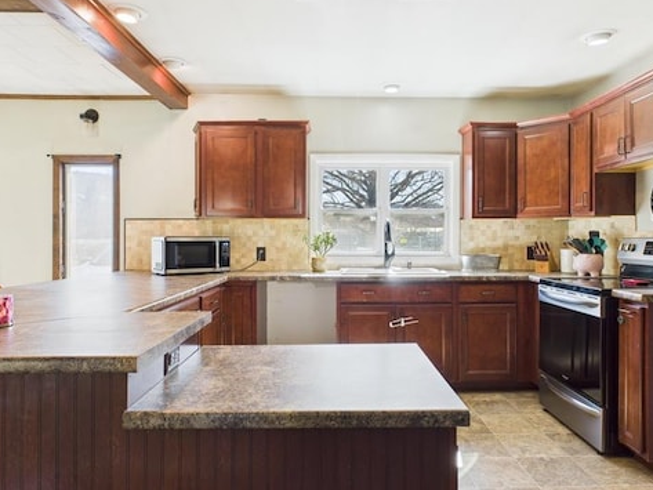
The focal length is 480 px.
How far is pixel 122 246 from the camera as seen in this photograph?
440 centimetres

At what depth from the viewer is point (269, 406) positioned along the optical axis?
3.67 ft

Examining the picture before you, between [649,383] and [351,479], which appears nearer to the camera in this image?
[351,479]

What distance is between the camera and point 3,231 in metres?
4.39

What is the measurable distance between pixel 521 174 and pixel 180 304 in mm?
2900

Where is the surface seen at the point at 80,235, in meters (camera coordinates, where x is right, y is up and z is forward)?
(-2.28, 0.10, 4.50)

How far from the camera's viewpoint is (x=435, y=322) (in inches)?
146

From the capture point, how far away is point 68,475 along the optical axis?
1.19m

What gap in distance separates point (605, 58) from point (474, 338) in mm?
2300

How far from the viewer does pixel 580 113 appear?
346cm

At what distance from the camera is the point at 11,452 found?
1.19 m

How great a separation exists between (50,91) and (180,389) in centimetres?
404

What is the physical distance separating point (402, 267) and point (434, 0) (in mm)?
2415

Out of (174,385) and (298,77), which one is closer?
(174,385)

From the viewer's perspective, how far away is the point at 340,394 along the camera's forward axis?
1.17 m

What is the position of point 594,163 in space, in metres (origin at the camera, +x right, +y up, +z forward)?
(1.92, 0.59, 3.32)

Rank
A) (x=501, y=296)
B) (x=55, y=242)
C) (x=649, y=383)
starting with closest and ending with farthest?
1. (x=649, y=383)
2. (x=501, y=296)
3. (x=55, y=242)

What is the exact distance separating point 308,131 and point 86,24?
1937 mm

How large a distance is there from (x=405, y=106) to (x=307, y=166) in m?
1.07

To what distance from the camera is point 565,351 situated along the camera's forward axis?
3.09 meters

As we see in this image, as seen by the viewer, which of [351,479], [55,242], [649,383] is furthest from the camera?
[55,242]

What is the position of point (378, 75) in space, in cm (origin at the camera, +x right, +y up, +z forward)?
(42, 136, 370)

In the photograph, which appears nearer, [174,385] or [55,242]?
[174,385]
